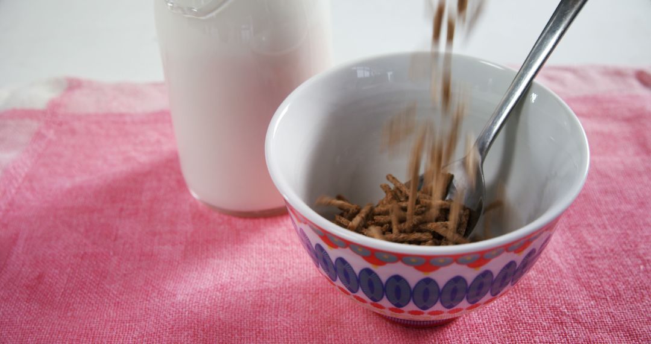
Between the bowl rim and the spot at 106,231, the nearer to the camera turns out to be the bowl rim.
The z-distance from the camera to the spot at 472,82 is 42.2 centimetres.
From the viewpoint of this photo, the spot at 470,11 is 39.1 centimetres away.
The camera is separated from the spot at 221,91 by 42.4 centimetres.
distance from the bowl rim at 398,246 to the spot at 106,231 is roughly 18.3 centimetres
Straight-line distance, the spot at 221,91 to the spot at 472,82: 11.6 centimetres.
